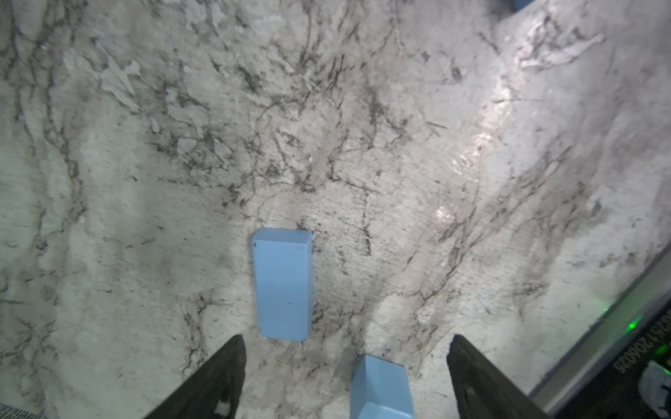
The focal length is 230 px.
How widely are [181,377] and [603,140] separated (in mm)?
286

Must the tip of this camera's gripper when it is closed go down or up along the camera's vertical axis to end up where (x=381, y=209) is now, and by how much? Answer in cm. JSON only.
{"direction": "up", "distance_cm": 5.2}

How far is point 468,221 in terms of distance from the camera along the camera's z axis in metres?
0.123

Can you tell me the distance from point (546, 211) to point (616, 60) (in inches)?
2.49

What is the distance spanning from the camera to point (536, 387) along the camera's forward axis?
0.160m

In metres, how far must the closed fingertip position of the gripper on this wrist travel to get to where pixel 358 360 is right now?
0.077

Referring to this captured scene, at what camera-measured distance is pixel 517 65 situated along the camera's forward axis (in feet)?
0.327

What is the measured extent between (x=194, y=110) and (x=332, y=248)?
0.094 meters

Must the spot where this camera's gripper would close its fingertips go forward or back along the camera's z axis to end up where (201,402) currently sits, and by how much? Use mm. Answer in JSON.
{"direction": "back", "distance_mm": 23}

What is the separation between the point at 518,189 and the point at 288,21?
0.423 feet

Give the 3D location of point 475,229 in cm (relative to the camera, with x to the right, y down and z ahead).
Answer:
(7.0, 0.8, 12.4)

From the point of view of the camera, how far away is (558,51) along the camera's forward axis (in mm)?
97

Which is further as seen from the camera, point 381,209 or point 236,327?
point 236,327

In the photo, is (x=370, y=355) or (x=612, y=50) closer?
(x=612, y=50)

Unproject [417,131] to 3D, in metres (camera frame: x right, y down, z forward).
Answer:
(0.035, -0.036, 0.110)

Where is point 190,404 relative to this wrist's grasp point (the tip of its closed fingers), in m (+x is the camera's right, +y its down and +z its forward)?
(-0.044, 0.002, -0.027)

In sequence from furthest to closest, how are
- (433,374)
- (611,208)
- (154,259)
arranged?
(433,374) > (154,259) > (611,208)

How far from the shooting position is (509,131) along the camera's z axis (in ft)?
0.355

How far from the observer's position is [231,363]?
0.089 m

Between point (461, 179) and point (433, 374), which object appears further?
point (433, 374)

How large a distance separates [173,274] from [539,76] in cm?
21.2

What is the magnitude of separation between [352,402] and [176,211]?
5.99 inches

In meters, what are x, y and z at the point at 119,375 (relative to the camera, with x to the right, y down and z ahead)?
(-0.166, 0.113, 0.174)

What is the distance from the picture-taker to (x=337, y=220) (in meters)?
0.126

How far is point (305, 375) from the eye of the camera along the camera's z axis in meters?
0.166

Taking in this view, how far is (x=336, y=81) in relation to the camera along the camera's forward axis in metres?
0.105

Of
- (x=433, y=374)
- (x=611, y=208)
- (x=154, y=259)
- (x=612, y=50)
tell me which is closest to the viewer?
(x=612, y=50)
